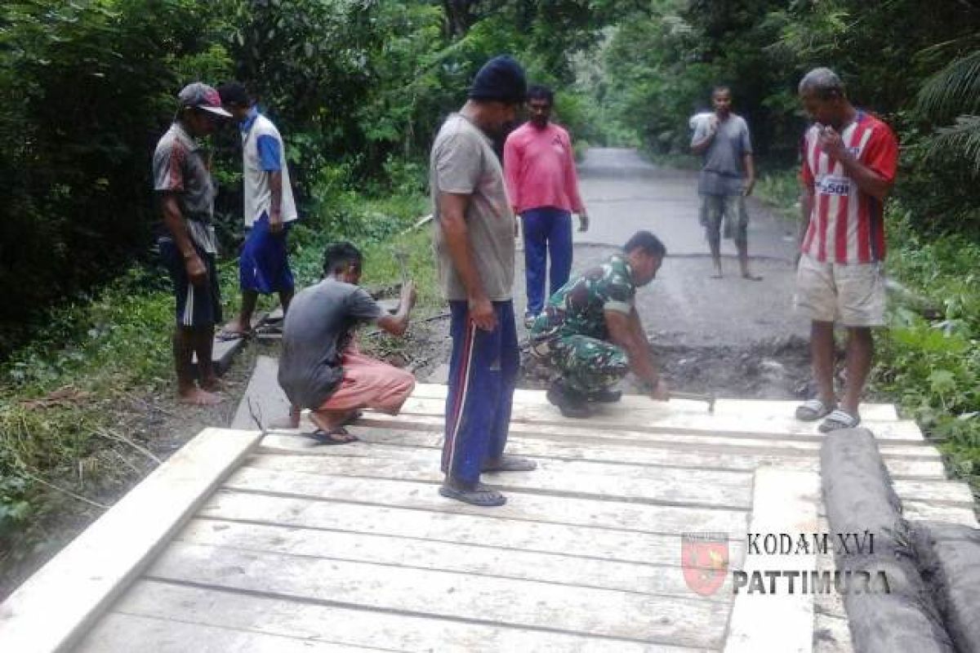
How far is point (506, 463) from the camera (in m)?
4.340
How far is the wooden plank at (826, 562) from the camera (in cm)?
310.4
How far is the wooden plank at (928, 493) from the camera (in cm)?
393.2
